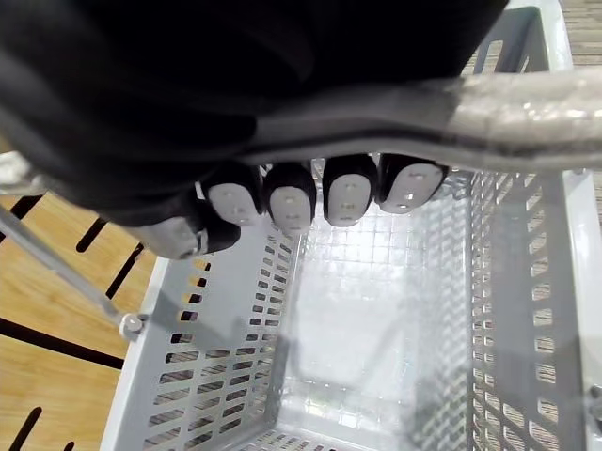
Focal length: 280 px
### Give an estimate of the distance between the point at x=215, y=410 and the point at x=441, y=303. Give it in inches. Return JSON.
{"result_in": 10.1}

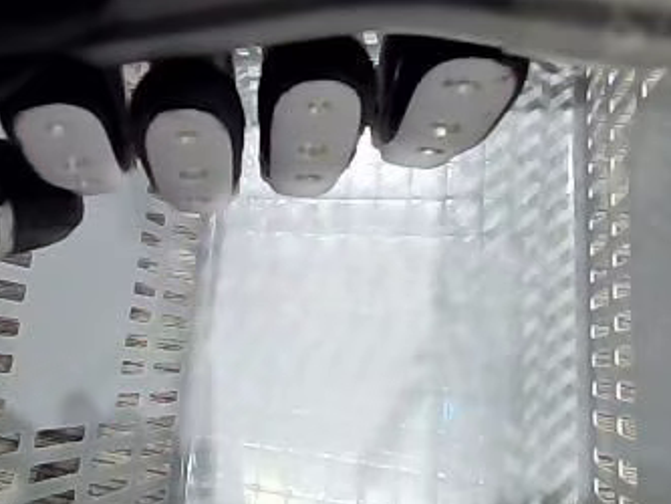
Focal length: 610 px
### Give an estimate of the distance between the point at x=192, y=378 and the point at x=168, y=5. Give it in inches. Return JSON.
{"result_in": 12.6}

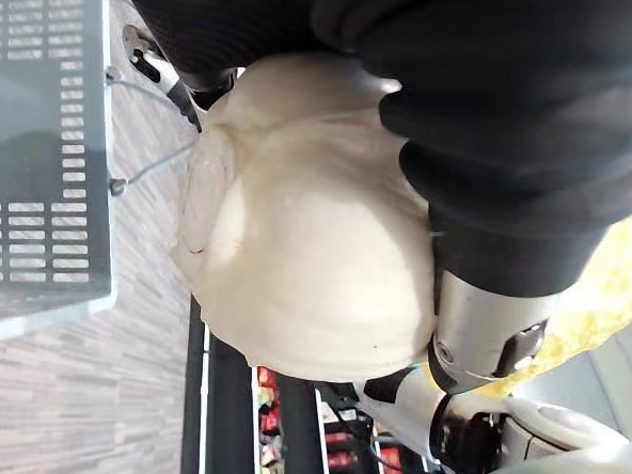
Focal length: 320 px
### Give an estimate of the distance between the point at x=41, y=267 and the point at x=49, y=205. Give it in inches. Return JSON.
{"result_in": 2.2}

